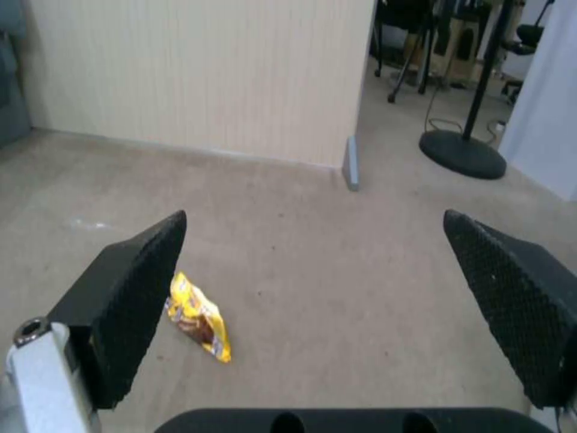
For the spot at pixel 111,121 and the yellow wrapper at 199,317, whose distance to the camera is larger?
spot at pixel 111,121
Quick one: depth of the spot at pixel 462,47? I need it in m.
3.319
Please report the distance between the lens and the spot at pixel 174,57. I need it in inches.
42.4
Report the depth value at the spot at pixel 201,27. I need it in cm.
102.9
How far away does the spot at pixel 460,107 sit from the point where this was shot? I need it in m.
2.418
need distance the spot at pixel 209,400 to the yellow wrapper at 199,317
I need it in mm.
142
